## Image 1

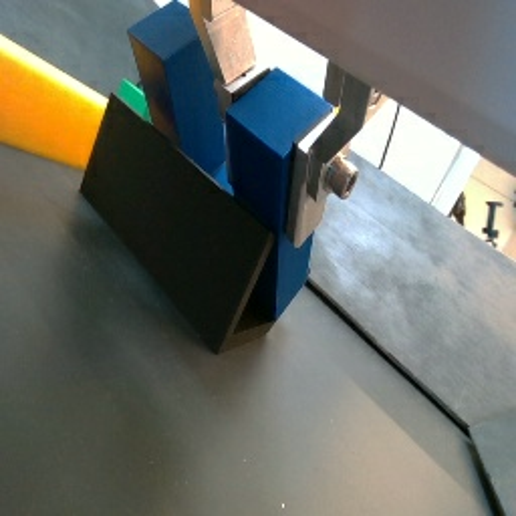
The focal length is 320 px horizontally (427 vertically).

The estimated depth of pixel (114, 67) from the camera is 487 millimeters.
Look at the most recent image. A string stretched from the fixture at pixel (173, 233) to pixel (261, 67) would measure 70 millimeters.
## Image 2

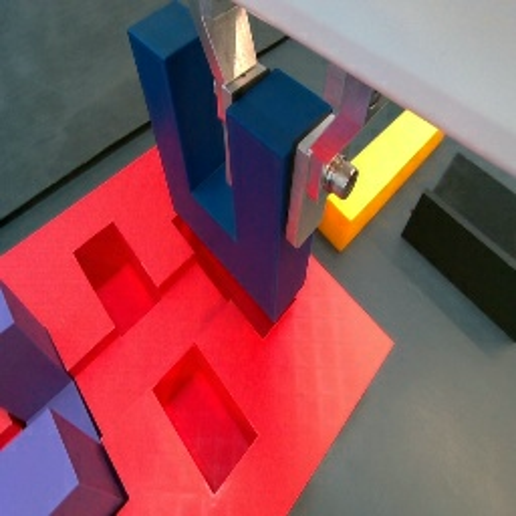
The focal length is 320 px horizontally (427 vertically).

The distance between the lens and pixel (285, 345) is 209 millimeters.
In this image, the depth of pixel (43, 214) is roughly 317 millimeters.
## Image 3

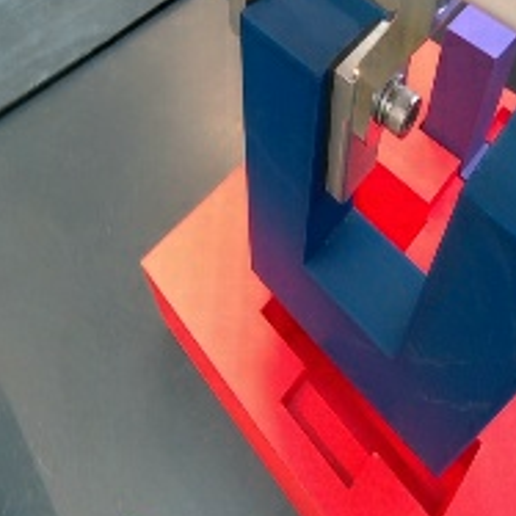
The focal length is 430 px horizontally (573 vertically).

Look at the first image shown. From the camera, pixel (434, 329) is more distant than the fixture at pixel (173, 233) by 181 millimeters.
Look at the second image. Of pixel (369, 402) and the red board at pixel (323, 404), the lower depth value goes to the red board at pixel (323, 404).
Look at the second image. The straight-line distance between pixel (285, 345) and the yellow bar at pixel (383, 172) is 178 millimeters.
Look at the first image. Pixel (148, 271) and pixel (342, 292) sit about 248 millimeters from each other.
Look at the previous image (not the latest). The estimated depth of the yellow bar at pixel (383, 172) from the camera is 305 millimeters.
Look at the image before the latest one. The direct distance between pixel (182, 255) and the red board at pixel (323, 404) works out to 126 millimeters.
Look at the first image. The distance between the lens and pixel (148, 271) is 163 millimeters.
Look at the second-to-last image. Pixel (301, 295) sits 226 millimeters from the camera.
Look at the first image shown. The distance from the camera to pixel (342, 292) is 355 millimeters.
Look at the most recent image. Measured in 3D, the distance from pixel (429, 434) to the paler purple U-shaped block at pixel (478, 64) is 144 millimeters.
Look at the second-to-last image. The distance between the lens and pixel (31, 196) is 316 millimeters.
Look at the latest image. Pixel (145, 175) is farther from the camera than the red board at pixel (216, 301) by 113 millimeters.
